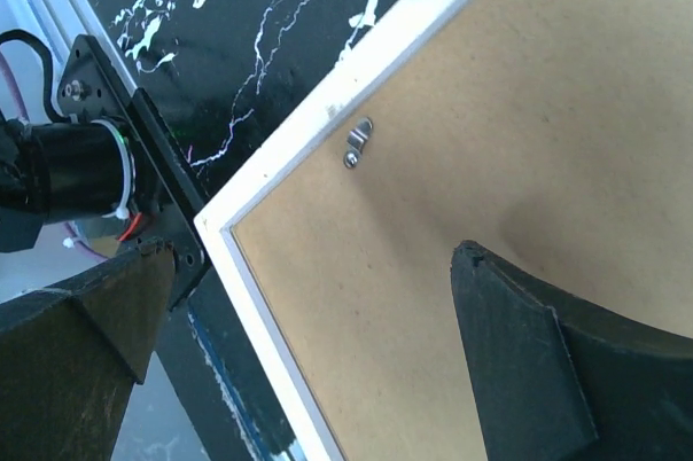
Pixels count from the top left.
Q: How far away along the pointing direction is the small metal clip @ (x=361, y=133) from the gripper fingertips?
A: 6.3 centimeters or so.
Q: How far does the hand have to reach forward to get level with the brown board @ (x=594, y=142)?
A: About 2.4 centimeters.
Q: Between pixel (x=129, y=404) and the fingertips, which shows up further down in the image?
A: Pixel (x=129, y=404) is further down in the image.
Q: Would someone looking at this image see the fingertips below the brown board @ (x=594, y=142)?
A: Yes.
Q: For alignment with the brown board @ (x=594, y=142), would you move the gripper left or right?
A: Right, as far as I can tell.
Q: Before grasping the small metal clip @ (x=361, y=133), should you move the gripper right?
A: Yes
